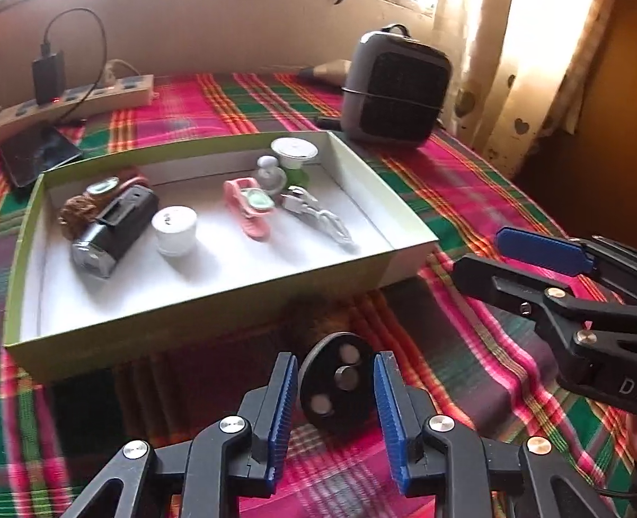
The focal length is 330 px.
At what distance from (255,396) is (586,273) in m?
0.173

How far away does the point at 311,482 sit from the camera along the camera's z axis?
11.7 cm

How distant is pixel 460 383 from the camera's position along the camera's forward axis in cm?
16.6

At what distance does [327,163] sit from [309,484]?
251 mm

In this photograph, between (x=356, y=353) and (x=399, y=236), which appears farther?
(x=399, y=236)

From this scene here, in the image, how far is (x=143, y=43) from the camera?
0.400 m

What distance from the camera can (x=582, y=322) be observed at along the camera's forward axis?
0.274ft

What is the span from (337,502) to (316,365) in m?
0.064

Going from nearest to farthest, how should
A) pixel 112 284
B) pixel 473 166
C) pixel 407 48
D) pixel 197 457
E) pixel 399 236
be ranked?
pixel 197 457, pixel 112 284, pixel 399 236, pixel 407 48, pixel 473 166

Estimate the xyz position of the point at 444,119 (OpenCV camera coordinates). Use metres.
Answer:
(0.235, -0.268, 0.547)

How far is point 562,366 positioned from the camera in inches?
2.98

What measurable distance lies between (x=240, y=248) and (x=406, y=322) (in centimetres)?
11.3

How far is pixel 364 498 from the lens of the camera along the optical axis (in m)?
0.114

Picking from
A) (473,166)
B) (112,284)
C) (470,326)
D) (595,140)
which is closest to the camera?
(112,284)

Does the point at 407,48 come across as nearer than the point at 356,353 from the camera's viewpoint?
No

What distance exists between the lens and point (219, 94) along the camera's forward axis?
1.340 feet

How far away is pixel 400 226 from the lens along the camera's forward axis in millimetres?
223

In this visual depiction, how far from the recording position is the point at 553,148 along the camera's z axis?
0.813 meters

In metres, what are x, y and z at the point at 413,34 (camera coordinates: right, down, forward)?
(0.206, -0.516, 0.594)

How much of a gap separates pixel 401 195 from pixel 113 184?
9.57 inches

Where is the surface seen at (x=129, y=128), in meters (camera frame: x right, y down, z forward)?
(-0.206, -0.144, 0.292)

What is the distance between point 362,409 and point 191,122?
32.8cm

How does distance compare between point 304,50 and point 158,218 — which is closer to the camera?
point 158,218
